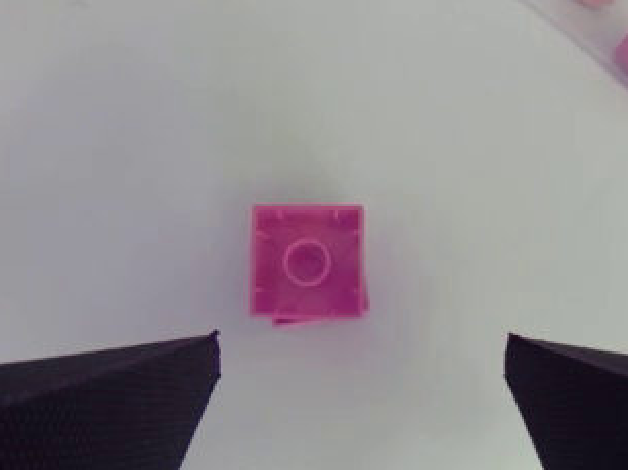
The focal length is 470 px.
(1) What distance separates the brick at 309,266 from point 577,109?
Solution: About 140mm.
(2) Which is the more faraway one, the brick at 309,266 or point 25,160?
Solution: Point 25,160.
(3) How far away from the viewer does point 268,436 sit?
Solution: About 160mm.
